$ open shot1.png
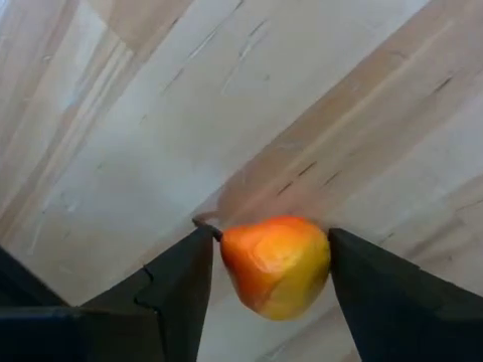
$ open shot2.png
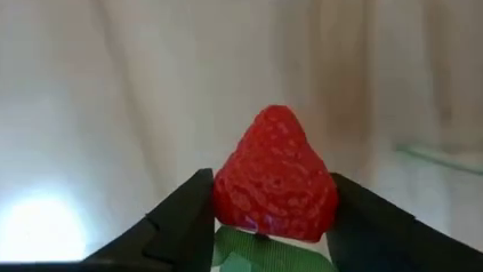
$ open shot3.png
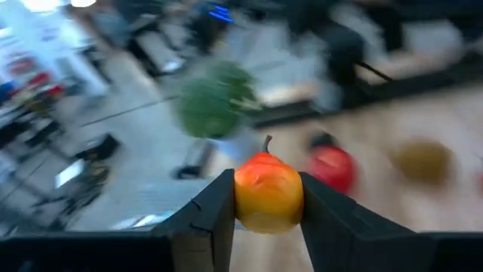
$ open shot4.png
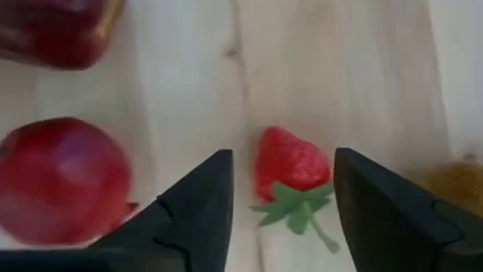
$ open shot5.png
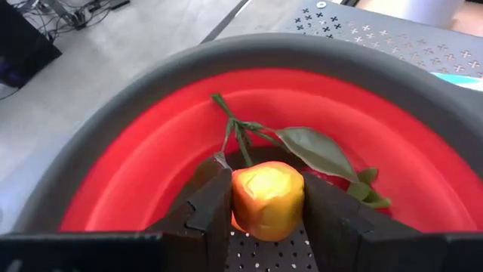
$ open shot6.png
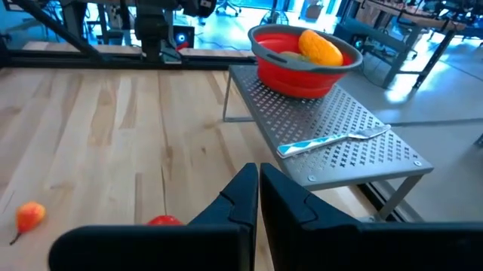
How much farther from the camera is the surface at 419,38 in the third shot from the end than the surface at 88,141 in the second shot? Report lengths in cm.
2.6
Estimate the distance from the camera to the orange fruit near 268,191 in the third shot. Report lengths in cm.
8.7
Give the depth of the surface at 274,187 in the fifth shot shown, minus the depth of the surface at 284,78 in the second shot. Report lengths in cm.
-3.0
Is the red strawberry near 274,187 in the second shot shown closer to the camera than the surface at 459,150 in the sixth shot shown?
Yes
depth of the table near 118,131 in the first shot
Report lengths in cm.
10.9
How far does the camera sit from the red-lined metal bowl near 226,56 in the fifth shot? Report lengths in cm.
13.0
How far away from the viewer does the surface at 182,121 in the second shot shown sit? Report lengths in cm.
13.3
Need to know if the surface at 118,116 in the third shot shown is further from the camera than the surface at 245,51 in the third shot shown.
Yes
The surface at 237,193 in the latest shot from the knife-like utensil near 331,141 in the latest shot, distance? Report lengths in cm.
29.1
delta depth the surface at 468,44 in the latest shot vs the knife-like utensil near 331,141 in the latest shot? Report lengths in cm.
482.1
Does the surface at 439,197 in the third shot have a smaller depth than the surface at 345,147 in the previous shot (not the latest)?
No
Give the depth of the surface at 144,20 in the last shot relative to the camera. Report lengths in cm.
63.9
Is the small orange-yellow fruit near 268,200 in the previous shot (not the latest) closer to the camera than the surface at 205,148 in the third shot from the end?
Yes
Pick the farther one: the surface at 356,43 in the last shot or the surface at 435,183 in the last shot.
surface at 356,43 in the last shot
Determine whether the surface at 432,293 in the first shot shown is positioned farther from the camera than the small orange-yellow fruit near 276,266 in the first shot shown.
No
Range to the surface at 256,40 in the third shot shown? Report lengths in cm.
357.4
